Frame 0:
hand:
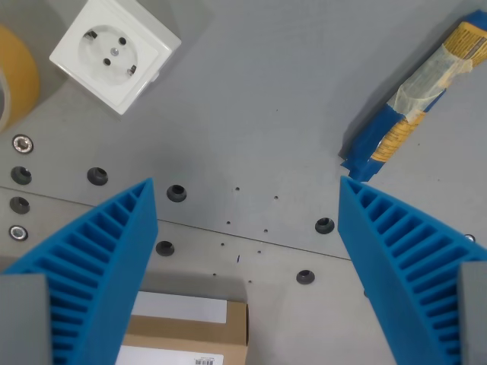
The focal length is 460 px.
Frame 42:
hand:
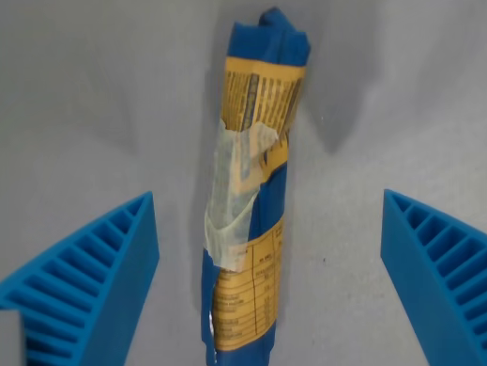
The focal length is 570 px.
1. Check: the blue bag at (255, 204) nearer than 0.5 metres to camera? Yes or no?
yes
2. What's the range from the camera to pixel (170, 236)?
about 0.256 metres
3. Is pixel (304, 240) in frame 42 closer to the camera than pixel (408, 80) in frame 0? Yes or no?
yes
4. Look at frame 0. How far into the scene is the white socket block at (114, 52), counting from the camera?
about 0.330 metres
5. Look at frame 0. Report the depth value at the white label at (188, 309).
about 0.441 metres
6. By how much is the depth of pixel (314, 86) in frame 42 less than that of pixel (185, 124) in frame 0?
0.156 metres
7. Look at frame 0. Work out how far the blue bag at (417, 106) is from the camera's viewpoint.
about 0.343 metres
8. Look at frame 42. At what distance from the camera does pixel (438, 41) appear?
about 0.224 metres
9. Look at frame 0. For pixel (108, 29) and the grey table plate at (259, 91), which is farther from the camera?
the grey table plate at (259, 91)
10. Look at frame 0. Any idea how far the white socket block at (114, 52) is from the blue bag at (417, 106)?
about 0.224 metres
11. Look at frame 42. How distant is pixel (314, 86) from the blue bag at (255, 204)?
about 0.056 metres
